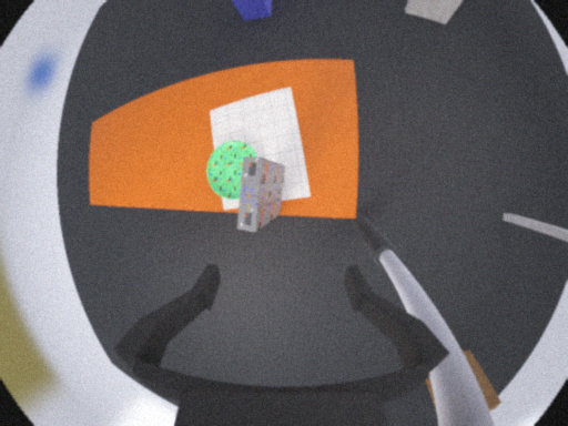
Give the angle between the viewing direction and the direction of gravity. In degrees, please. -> 14 deg
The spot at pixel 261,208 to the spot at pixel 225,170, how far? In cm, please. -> 32.4 centimetres
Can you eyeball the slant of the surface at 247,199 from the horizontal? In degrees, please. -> 0 deg
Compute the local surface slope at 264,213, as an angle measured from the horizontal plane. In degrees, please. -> 90 deg
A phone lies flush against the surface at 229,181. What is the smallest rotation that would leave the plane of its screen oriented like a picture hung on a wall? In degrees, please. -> 90 deg
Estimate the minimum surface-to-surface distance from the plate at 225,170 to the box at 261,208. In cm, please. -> 3.6 centimetres
